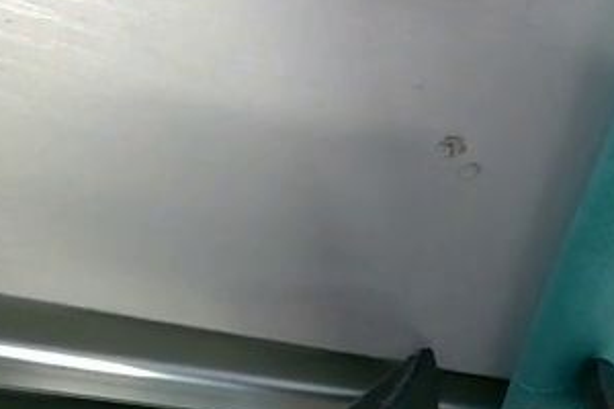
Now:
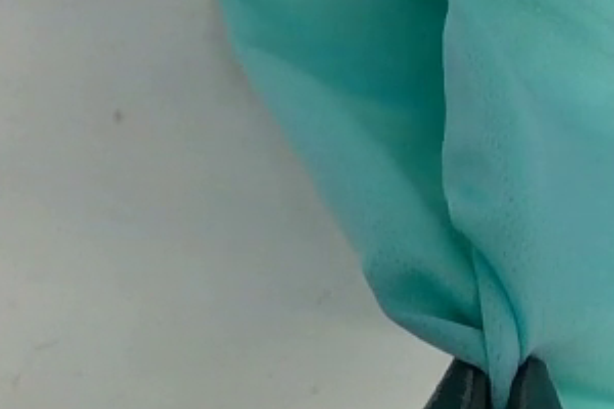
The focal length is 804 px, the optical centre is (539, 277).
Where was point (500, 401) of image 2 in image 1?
on the gripper
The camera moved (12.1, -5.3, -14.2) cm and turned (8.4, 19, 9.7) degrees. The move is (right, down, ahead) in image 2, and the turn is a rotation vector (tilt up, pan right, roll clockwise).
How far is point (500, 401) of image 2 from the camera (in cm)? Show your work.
Match in image 1: it moves with the camera, so can't triangulate
Estimated depth ≈ 11.9 cm
